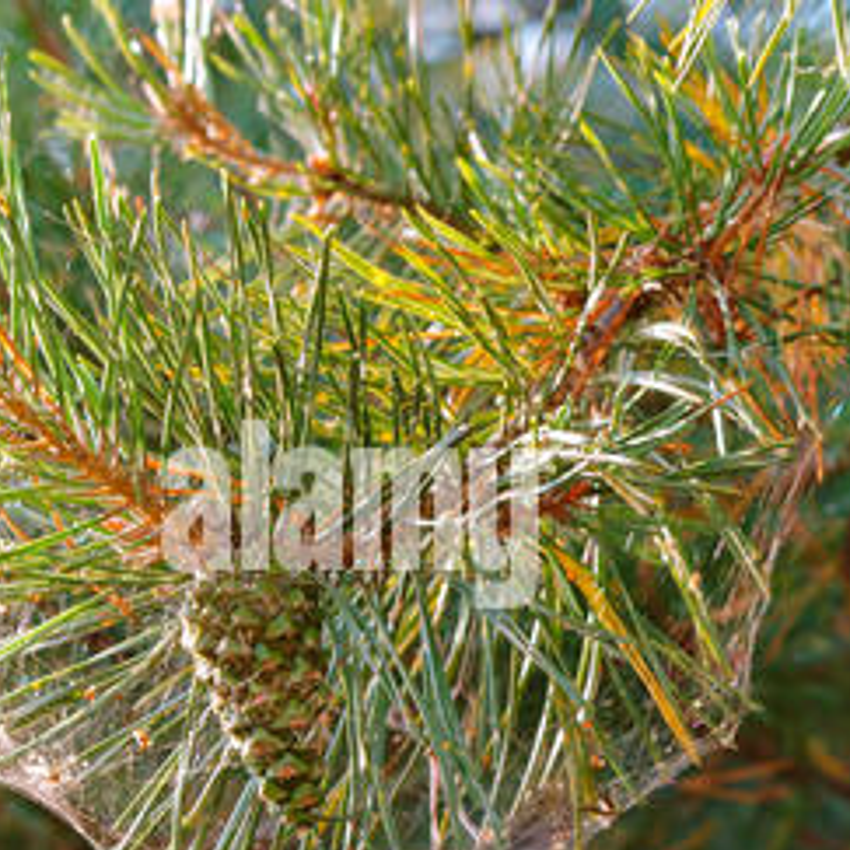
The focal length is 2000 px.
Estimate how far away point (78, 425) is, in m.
0.34
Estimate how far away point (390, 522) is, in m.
0.34
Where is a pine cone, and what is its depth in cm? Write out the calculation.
Position in the image: (267, 680)
Edges: (236, 575), (309, 827)
Size in the image = sqrt((309 - 236)^2 + (827 - 575)^2) = 262 px
True size ≈ 4.5 cm
Depth = focal length * true size / size in the image = 2000 * 4.5 / 262 = 34.4 cm
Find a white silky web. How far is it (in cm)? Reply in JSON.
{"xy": [159, 704], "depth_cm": 41.8}
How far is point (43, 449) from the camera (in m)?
0.34
